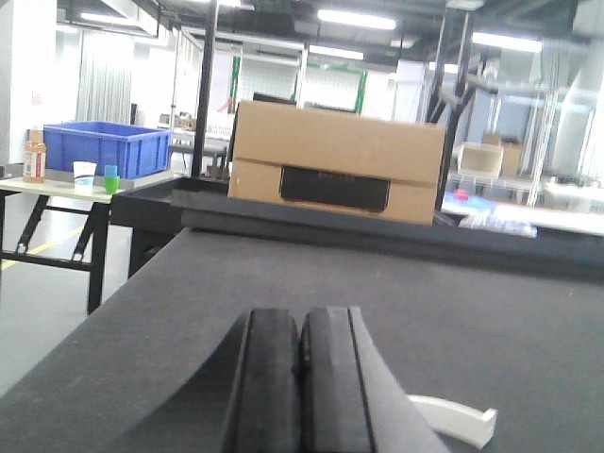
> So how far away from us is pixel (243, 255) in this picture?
The camera is 848 millimetres from pixel (243, 255).
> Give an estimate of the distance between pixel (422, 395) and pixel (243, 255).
It's about 457 millimetres.
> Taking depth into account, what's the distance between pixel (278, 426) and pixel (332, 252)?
876 millimetres
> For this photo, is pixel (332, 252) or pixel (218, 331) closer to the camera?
Pixel (218, 331) is closer to the camera.
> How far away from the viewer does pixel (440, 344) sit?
The camera is 577 millimetres from pixel (440, 344).
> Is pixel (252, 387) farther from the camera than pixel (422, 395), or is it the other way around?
Looks like pixel (422, 395).
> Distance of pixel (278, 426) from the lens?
Estimated at 75 millimetres.
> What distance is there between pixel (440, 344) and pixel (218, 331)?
It comes to 272 millimetres.
